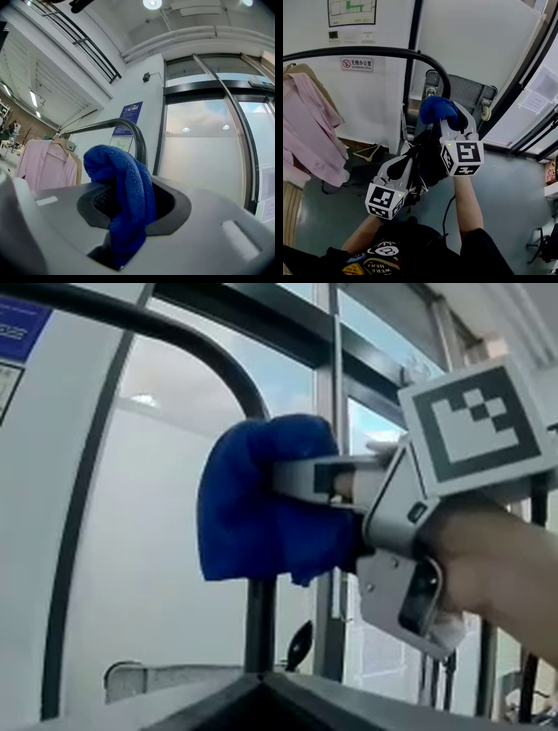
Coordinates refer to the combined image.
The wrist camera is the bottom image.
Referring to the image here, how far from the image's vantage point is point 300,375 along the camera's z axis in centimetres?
148.6

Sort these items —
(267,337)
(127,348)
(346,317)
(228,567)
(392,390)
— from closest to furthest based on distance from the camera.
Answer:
(228,567)
(127,348)
(267,337)
(392,390)
(346,317)

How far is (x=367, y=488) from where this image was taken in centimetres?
18.6

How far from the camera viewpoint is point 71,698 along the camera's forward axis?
0.675m

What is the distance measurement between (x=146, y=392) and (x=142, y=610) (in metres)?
0.736

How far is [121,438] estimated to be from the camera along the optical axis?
36.92 inches

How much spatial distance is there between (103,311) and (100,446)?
71.3cm

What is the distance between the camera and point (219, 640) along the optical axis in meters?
0.959

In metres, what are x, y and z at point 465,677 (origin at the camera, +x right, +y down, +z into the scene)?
(1.216, 1.084, 1.707)

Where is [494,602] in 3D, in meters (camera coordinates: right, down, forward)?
(0.119, 0.051, 0.150)

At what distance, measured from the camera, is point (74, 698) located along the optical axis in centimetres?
67.8

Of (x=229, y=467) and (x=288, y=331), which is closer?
(x=229, y=467)

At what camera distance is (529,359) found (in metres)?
3.623

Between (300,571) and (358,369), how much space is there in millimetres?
1632

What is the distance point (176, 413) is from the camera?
106.6 centimetres

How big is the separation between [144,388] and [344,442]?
86.3 centimetres

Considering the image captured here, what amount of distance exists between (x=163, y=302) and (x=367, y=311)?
1.624 meters

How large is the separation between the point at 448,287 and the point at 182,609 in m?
3.935

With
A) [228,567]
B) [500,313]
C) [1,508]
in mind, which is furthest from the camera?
[500,313]

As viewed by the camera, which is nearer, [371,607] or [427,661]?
[371,607]

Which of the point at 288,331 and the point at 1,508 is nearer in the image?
the point at 1,508

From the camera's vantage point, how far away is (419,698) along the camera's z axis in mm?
1416

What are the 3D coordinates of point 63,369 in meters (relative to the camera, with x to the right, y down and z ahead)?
(-0.455, -0.301, 0.564)
